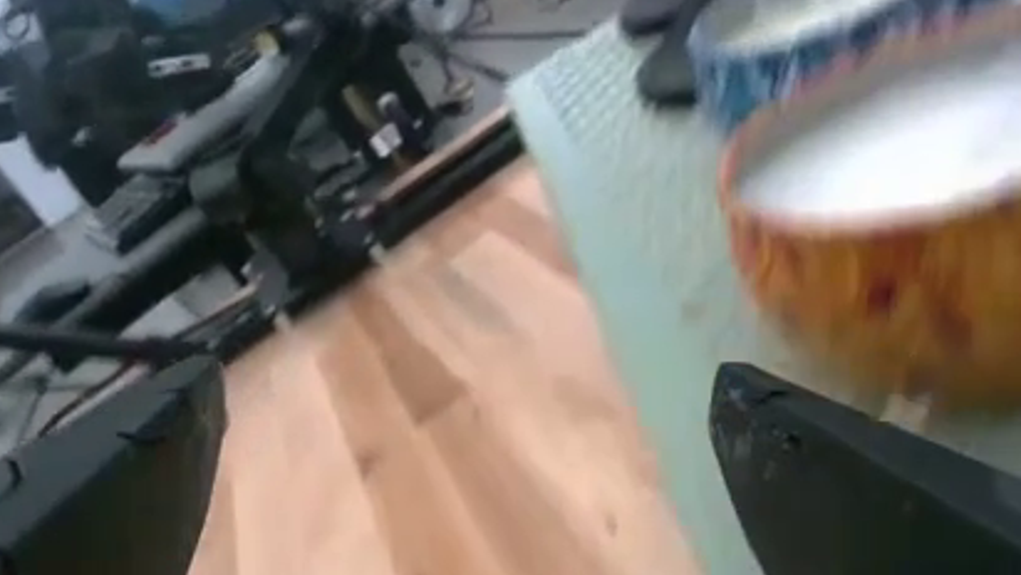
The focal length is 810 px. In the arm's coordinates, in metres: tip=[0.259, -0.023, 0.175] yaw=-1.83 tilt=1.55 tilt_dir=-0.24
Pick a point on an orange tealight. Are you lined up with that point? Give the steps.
Orange tealight: at (990, 201)
Where the gripper would land if it went straight down: below the picture
Error right in the picture ≈ 0.066 m
Error up in the picture ≈ -0.003 m
Picture right, in the arm's axes = (cos(yaw), sin(yaw)) = (cos(-1.83), sin(-1.83)) = (-0.256, -0.967)
Picture up, in the arm's axes = (-sin(yaw), cos(yaw)) = (0.967, -0.256)
Move = error right × picture right + error up × picture up = 0.066 × (-0.256, -0.967) + (-0.003) × (0.967, -0.256) = (-0.020, -0.063) m
Target = tip + move = (0.259, -0.023) + (-0.020, -0.063) = (0.239, -0.086) m
Length of the move = √((-0.020)² + (-0.063)²) = 0.066 m
Lined up (within 0.02 m)? 0.066 ≥ 0.02, so no
